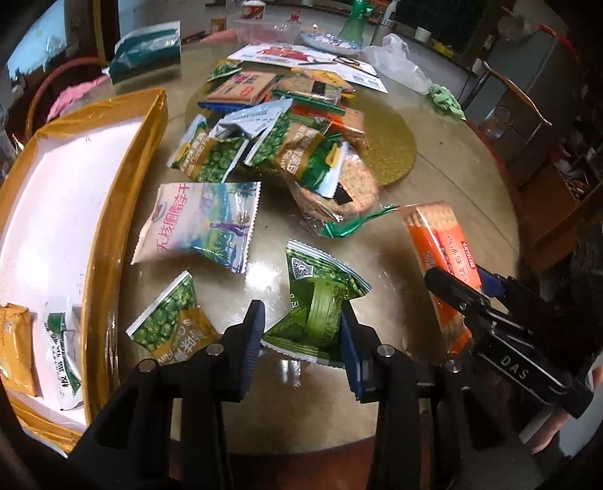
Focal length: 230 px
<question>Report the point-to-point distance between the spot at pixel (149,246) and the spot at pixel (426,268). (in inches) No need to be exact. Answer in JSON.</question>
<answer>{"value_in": 7}</answer>
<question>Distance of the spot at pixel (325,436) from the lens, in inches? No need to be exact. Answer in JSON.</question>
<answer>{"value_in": 5}</answer>
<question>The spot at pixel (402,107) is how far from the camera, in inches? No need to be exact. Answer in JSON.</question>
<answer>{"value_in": 15}</answer>
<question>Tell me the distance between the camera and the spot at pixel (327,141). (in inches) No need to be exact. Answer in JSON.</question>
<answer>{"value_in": 6}</answer>
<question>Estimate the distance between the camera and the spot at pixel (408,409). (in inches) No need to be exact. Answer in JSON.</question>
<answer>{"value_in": 2}</answer>
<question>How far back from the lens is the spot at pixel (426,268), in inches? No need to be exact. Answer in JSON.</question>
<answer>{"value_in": 6}</answer>
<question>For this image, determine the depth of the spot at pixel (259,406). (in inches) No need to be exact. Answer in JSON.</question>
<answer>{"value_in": 5}</answer>
